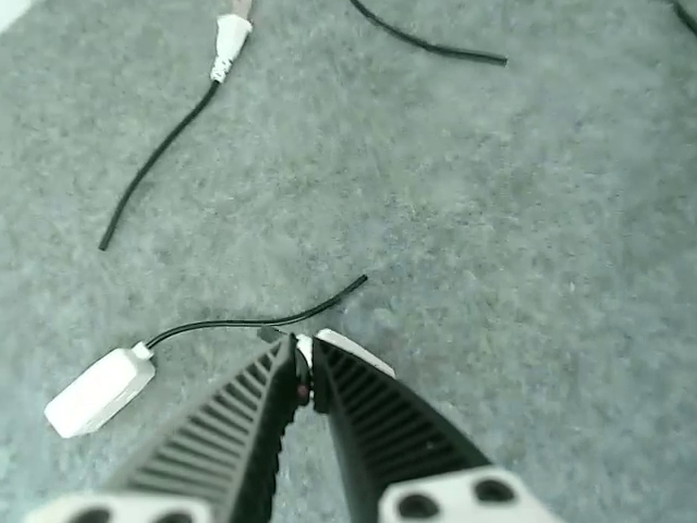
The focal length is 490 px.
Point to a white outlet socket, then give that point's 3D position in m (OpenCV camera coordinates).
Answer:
[101,390], at (-0.127, 0.066, 0.255)

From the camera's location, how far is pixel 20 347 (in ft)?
0.97

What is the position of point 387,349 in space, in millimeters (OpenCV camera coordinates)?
(22, 47, 268)

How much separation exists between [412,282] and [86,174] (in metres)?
0.22

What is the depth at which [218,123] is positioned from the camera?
311mm

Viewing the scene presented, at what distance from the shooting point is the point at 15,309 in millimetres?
302

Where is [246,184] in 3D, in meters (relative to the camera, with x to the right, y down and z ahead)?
(-0.061, -0.047, 0.300)

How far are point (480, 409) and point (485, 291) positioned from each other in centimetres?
6.2

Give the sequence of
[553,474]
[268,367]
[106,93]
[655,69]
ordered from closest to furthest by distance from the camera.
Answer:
[268,367]
[553,474]
[655,69]
[106,93]

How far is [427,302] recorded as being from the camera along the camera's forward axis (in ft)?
0.89

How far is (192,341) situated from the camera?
0.928 feet

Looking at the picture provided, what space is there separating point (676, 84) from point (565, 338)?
159 millimetres

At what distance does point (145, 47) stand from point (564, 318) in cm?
31.2

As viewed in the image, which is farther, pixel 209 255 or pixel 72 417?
pixel 209 255

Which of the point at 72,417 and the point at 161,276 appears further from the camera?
the point at 161,276

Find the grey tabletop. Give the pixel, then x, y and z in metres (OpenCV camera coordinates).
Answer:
(523, 218), at (0.098, -0.024, 0.273)

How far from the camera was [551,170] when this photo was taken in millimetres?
277

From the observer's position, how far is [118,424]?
27.8 cm

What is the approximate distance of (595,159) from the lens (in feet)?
0.90
